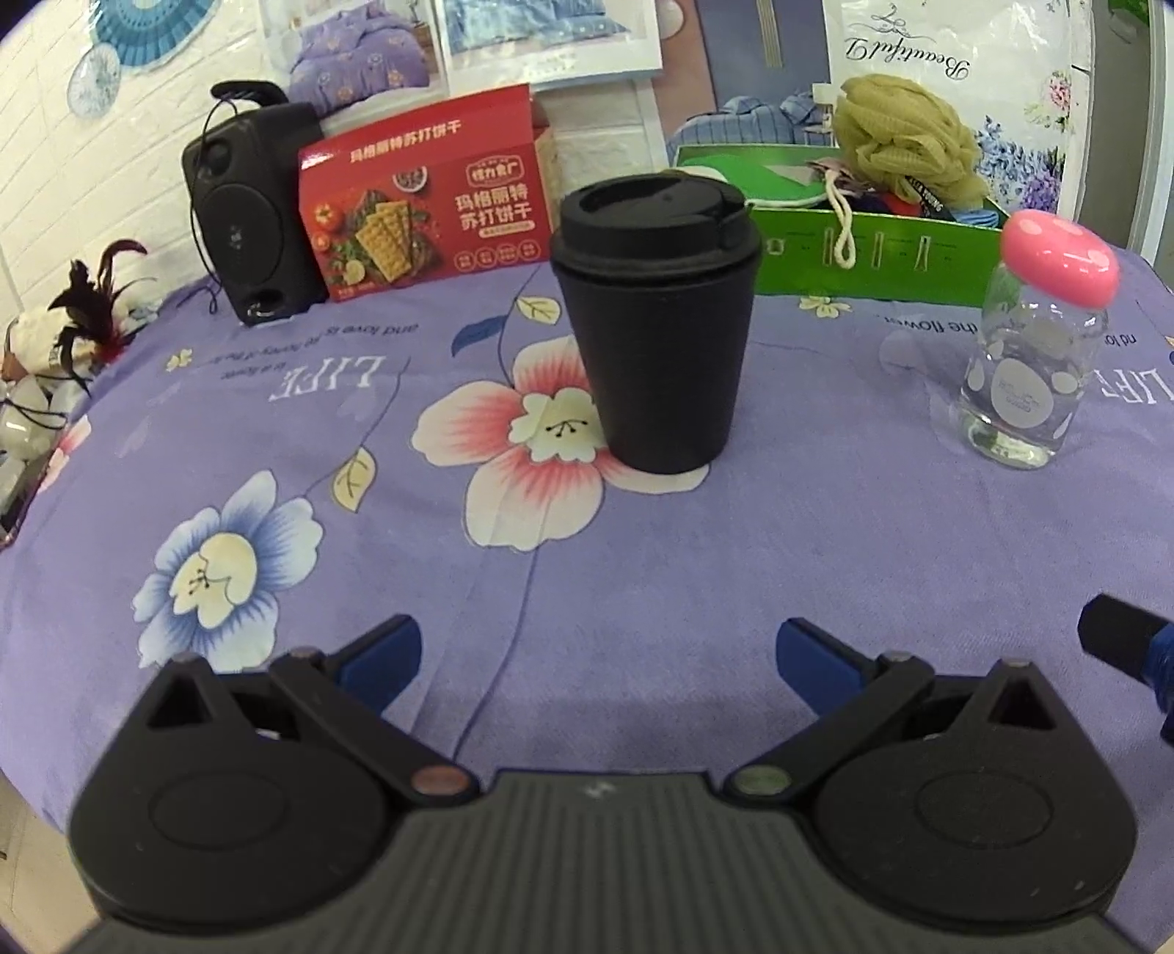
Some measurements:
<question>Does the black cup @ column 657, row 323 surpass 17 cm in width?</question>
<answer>No</answer>
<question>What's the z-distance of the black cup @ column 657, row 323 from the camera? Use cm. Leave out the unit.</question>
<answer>19.4</answer>
